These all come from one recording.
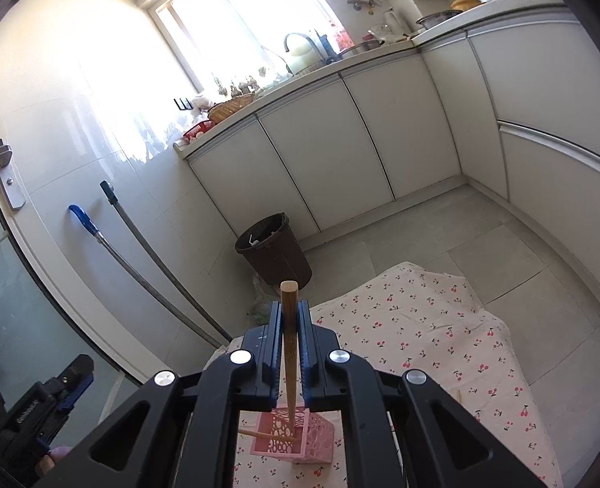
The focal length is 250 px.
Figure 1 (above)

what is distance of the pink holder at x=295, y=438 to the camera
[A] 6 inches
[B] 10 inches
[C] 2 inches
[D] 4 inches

[B] 10 inches

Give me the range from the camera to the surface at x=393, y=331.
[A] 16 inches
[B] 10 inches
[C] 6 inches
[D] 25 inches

[A] 16 inches

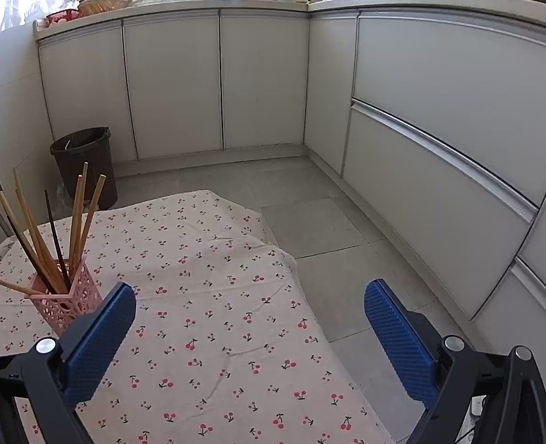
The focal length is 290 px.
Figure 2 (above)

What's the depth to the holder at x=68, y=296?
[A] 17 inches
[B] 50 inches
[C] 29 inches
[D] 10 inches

[D] 10 inches

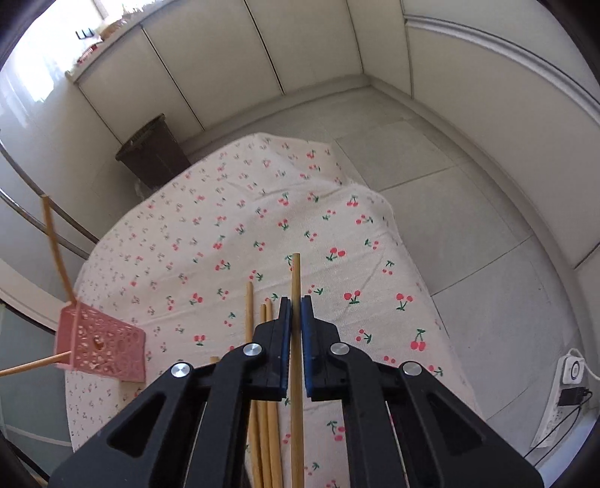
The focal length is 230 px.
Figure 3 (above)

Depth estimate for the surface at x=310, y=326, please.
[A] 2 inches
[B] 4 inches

[B] 4 inches

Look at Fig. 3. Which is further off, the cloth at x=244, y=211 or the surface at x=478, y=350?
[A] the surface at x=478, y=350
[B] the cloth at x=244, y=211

[A] the surface at x=478, y=350

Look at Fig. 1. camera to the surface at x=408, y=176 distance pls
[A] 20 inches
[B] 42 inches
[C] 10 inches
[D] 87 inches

[B] 42 inches

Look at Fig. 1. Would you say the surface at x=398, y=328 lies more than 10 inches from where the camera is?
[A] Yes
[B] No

[A] Yes

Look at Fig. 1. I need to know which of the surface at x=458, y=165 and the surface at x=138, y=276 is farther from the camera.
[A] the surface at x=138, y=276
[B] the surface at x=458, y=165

[B] the surface at x=458, y=165

